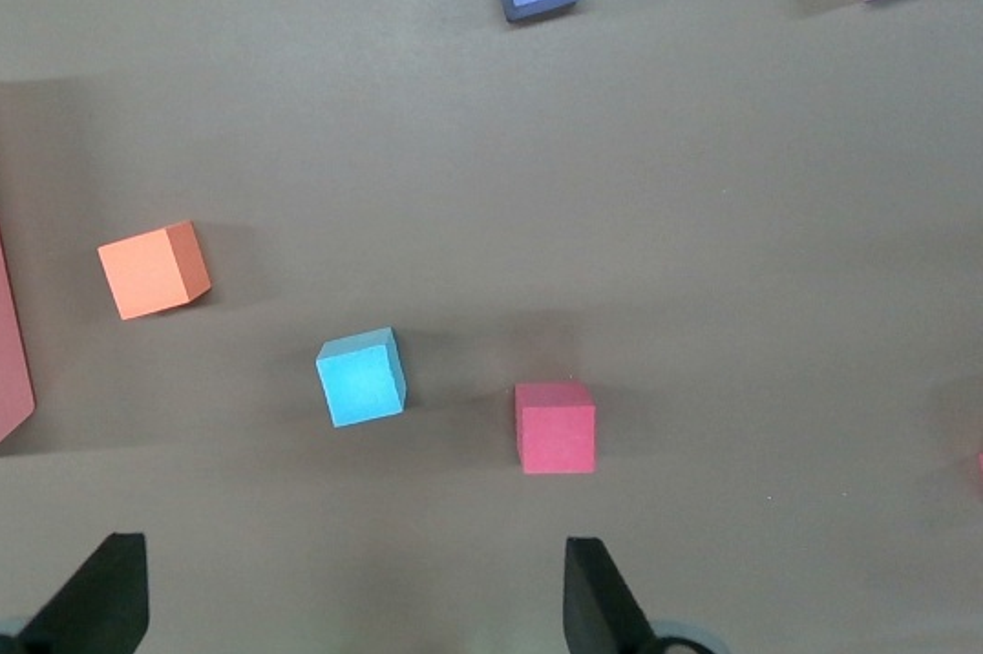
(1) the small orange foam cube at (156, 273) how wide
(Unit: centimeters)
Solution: My estimate is 7.7 cm.
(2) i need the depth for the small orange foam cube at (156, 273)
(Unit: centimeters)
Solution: It's 56.4 cm away.
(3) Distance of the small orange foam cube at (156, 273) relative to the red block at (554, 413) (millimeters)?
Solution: They're about 340 mm apart.
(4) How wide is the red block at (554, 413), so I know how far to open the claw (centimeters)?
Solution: Looks like 6.2 cm.
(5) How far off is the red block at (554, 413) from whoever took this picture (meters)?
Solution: Roughly 0.574 m from the viewpoint.
